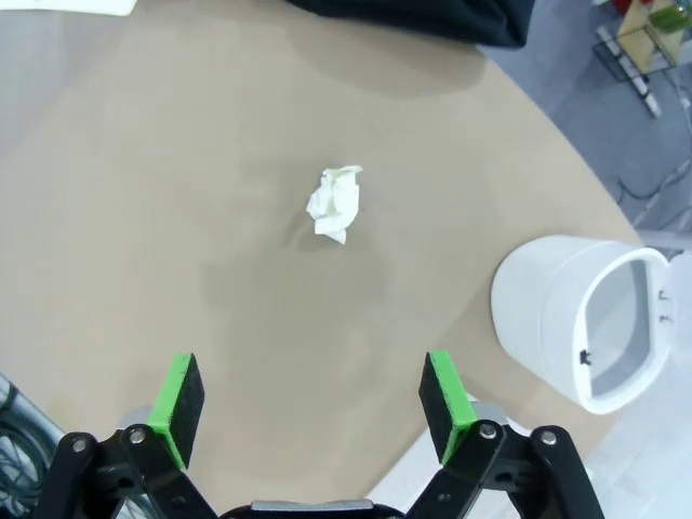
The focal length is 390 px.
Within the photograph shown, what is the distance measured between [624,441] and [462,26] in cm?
155.6

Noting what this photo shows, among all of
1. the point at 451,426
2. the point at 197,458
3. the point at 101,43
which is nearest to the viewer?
the point at 451,426

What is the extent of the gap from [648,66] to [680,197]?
705 mm

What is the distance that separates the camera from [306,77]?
0.324 meters

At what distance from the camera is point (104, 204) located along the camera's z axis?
0.316 metres

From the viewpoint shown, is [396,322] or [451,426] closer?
[451,426]

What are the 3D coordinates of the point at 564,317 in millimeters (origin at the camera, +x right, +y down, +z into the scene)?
(162, 35, 260)

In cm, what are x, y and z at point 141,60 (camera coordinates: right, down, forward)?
(-19.3, -19.8, 29.8)

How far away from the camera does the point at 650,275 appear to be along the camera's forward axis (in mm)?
268

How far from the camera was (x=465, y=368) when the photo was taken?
38.8cm

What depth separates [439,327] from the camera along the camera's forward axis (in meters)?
0.377

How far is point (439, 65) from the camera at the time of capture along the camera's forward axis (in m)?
0.337

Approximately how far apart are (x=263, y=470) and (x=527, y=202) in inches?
15.46

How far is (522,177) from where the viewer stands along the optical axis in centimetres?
36.5

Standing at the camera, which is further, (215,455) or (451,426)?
(215,455)

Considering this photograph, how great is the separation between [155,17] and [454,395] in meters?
0.398

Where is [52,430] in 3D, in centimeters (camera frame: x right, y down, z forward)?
(-47.0, 25.7, 46.7)

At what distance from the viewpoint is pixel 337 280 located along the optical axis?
356mm

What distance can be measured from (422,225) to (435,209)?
0.020 m

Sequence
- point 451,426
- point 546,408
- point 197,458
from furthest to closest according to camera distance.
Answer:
point 546,408 → point 197,458 → point 451,426

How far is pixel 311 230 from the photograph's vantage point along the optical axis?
0.346 meters

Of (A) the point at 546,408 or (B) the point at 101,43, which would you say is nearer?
(B) the point at 101,43

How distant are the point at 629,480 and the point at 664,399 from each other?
0.351m
